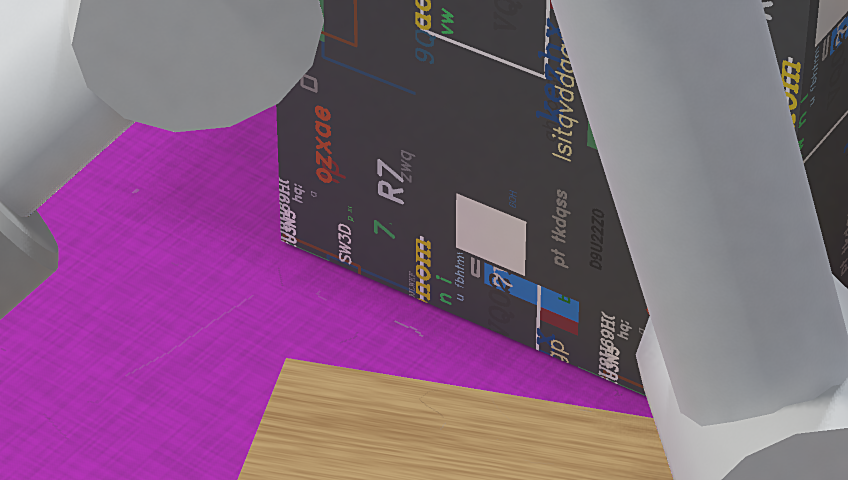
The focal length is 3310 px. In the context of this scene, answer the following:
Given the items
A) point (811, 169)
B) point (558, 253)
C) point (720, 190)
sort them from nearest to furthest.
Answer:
point (720, 190), point (811, 169), point (558, 253)

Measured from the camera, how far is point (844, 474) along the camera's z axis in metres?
0.793

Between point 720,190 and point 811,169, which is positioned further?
point 811,169

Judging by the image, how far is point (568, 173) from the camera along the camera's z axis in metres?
1.033

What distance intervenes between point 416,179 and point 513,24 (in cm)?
8.5

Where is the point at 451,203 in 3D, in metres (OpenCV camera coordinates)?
(0.009, -0.012, 1.071)

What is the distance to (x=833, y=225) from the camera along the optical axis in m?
1.030

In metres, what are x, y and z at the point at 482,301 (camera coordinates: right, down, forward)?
(0.019, 0.020, 1.090)

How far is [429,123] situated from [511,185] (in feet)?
0.109

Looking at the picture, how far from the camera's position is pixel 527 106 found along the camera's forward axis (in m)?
1.026

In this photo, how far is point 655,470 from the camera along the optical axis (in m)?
1.047

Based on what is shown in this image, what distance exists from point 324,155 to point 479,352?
83 millimetres

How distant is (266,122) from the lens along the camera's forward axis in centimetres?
118.3

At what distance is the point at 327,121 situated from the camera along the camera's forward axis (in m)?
1.082

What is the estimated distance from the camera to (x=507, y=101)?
1030mm

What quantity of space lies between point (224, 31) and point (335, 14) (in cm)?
28.5

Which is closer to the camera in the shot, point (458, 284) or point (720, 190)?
point (720, 190)

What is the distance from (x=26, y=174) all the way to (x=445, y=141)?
0.973ft

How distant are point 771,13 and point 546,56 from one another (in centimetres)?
8.7

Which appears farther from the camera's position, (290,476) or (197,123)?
(290,476)

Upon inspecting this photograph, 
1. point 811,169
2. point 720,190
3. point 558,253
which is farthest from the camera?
point 558,253

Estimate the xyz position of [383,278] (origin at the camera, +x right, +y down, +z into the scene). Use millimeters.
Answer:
(-14, 13, 1111)

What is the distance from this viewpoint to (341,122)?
1079mm
